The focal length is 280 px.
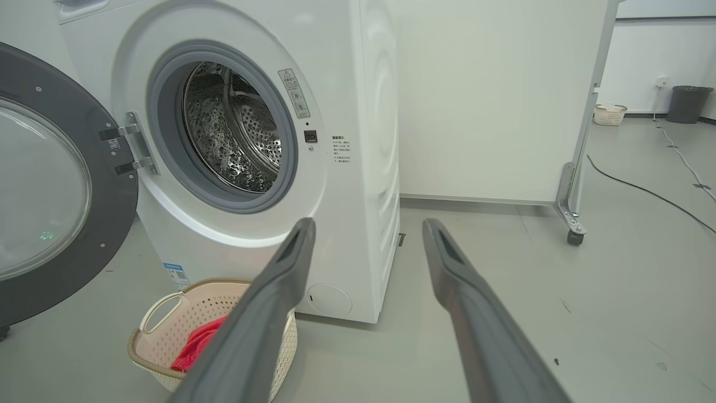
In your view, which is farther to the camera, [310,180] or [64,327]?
[64,327]

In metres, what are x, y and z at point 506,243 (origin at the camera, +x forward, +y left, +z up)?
(0.974, -0.539, -0.091)

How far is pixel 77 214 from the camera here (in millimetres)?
497

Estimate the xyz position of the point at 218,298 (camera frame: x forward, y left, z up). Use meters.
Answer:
(0.685, 0.347, -0.203)

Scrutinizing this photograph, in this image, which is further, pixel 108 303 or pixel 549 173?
pixel 549 173

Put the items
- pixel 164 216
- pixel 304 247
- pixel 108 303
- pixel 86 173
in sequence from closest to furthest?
pixel 304 247 < pixel 86 173 < pixel 164 216 < pixel 108 303

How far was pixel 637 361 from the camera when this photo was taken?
0.550m

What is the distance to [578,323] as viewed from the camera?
65.4cm

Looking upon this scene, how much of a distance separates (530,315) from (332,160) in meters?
0.643

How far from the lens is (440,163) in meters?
1.072

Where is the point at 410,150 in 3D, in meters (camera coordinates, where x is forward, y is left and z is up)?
(1.076, -0.211, 0.266)

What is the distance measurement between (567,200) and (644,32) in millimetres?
2706

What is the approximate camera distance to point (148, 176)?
2.074ft

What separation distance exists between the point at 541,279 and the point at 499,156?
0.458 metres

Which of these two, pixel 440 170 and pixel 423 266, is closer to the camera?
pixel 423 266

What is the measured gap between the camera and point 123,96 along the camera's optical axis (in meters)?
0.552

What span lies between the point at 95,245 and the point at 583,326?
1106 millimetres

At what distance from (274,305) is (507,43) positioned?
41.76 inches

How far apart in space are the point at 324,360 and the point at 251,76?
0.594 meters

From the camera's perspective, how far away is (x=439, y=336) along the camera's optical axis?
65.6cm

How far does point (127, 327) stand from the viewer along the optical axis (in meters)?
0.748

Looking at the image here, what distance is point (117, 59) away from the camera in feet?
1.660

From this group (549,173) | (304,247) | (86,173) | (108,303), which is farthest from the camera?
(549,173)
